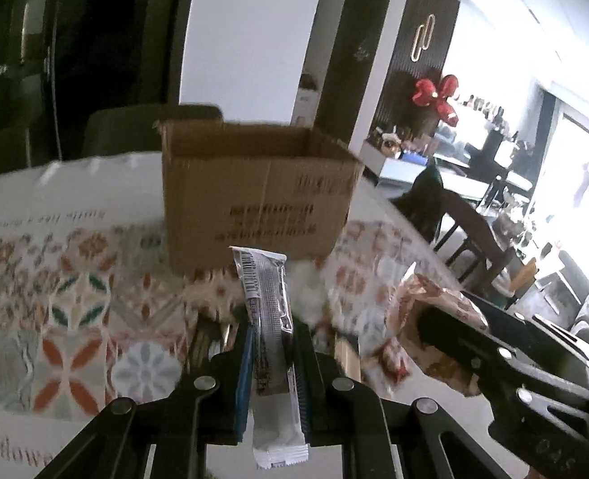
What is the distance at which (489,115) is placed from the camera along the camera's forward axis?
2589 millimetres

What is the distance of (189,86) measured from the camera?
111.8cm

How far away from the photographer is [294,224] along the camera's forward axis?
1.121ft

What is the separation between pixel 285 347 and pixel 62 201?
1.693 ft

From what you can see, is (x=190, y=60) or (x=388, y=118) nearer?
(x=190, y=60)

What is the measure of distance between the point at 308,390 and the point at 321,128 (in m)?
3.602

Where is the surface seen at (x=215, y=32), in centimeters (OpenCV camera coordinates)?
(-33.7, -97.8, 98.3)

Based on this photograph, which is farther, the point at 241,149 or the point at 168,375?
the point at 241,149

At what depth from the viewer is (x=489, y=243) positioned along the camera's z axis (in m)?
0.545

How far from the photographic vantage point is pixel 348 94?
9.062ft

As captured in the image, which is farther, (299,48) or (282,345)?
(299,48)

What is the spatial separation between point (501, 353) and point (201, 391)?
11.8cm

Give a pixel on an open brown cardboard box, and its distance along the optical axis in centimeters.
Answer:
(259, 194), 29.5 centimeters

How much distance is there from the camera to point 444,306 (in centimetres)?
12.1

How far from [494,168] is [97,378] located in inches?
161.24

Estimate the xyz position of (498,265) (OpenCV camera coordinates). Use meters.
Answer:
(0.475, 0.047, 0.511)

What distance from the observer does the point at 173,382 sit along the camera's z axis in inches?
8.55

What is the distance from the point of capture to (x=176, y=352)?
0.794 feet
